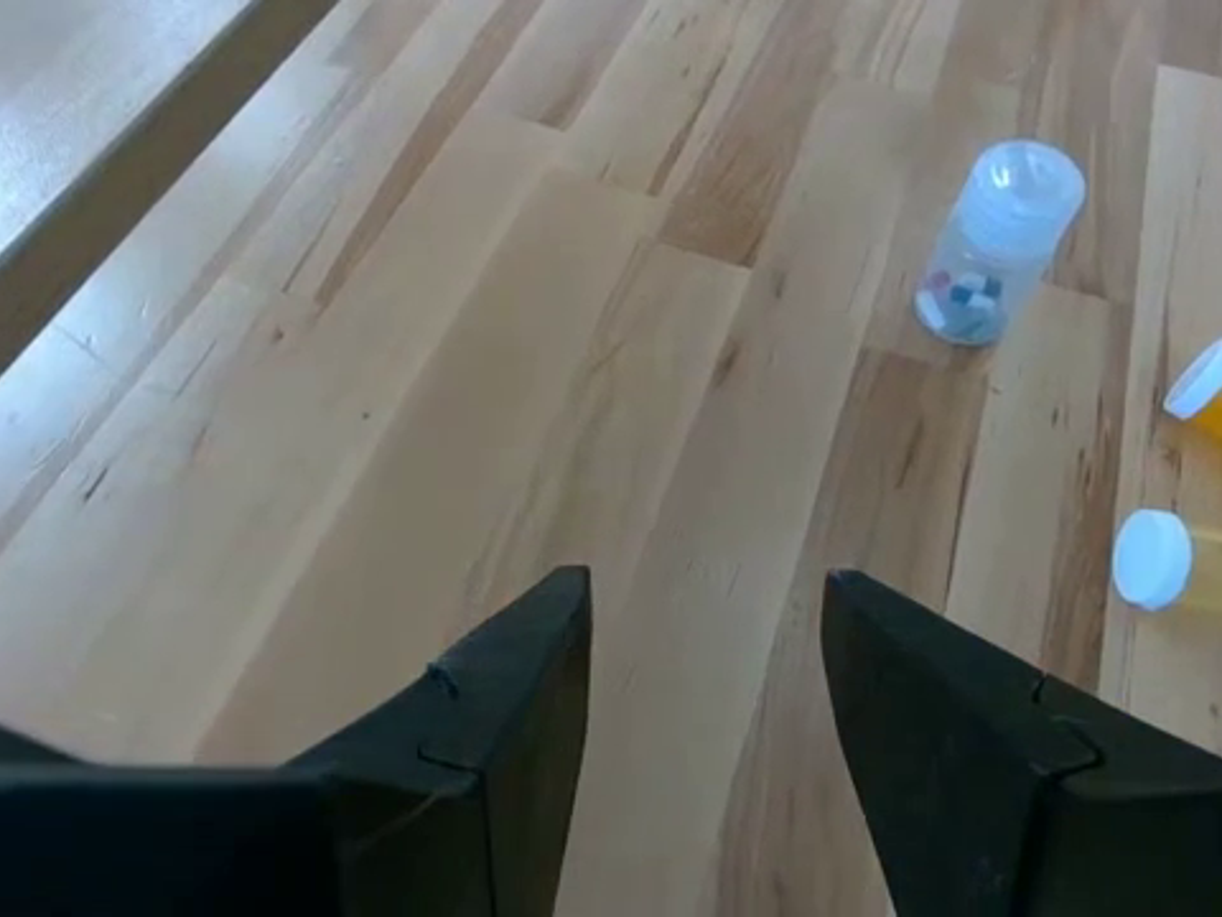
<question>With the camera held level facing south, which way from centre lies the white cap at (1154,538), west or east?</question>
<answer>West</answer>
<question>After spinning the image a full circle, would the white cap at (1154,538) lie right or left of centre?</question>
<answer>Right</answer>
